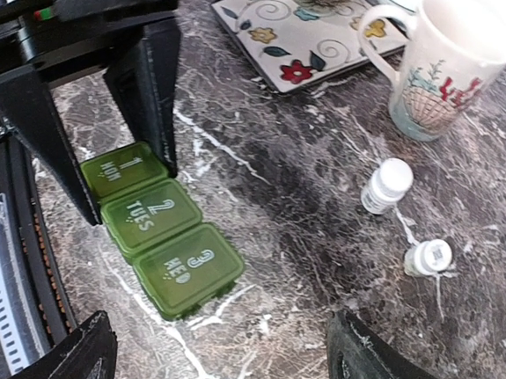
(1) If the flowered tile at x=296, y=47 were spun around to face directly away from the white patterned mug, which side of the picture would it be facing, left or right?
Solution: left
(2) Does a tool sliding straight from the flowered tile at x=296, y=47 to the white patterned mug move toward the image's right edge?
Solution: yes
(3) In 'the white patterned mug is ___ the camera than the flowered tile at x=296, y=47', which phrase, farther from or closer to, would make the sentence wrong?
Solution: farther from
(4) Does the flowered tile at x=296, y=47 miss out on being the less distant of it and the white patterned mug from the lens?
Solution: yes
